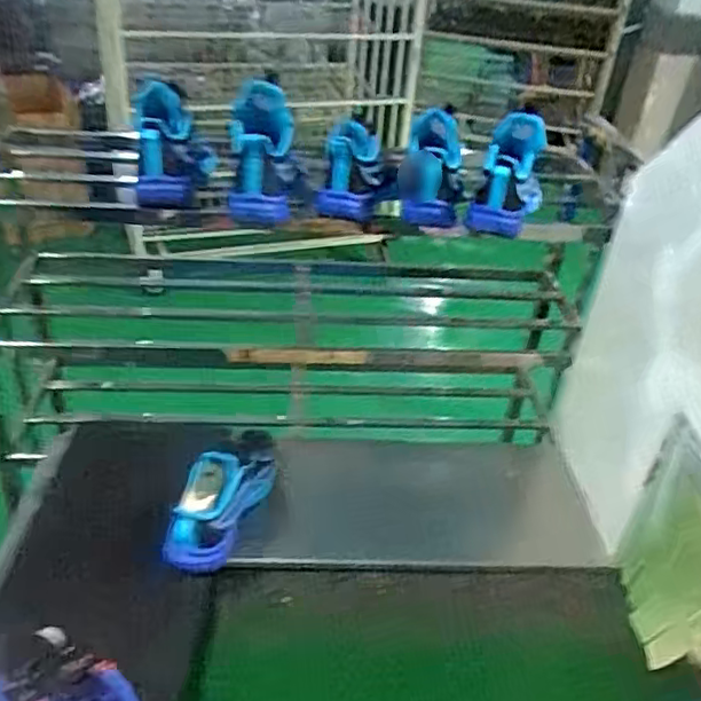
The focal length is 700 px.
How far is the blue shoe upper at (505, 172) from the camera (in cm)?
92.7
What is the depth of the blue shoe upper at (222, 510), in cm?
87.5
